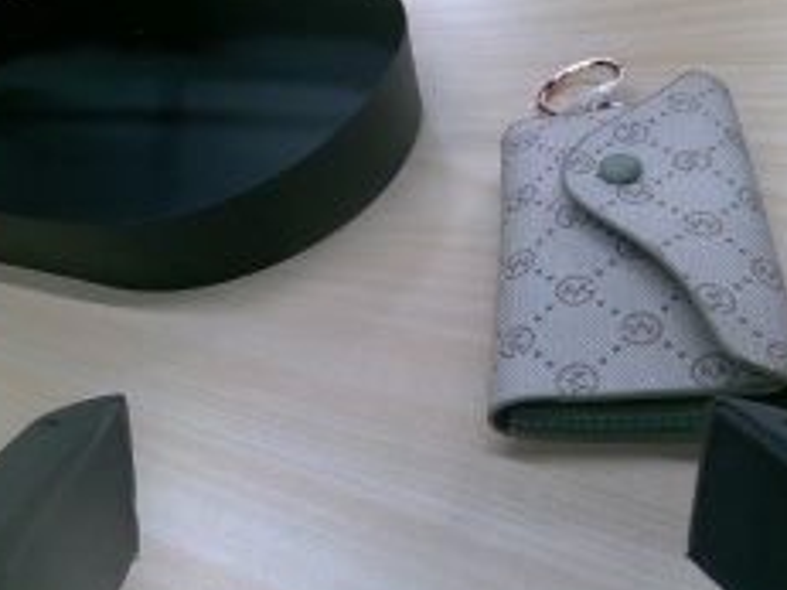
Input: From this vantage point, how far off is the grey patterned key pouch at pixel (645,315)?
Output: roughly 164 millimetres
Input: How wide do my fingers need to spread to hold the grey patterned key pouch at pixel (645,315)?
Output: roughly 62 millimetres
